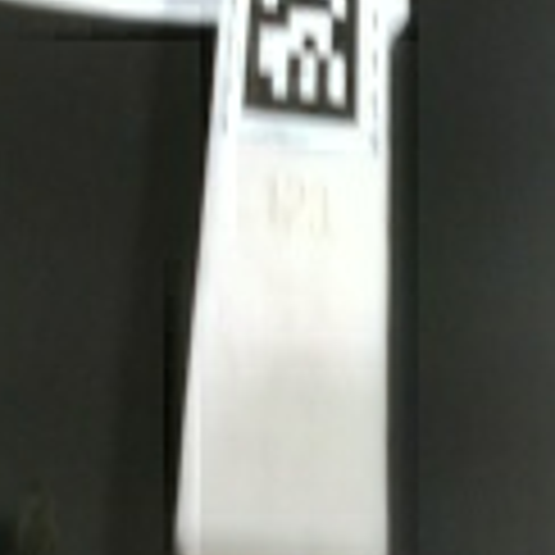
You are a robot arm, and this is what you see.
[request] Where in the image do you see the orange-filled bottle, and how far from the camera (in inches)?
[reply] Not in view
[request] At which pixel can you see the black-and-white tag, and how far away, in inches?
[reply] (307, 43), 4.9in
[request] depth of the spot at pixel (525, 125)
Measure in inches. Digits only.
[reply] 6.0
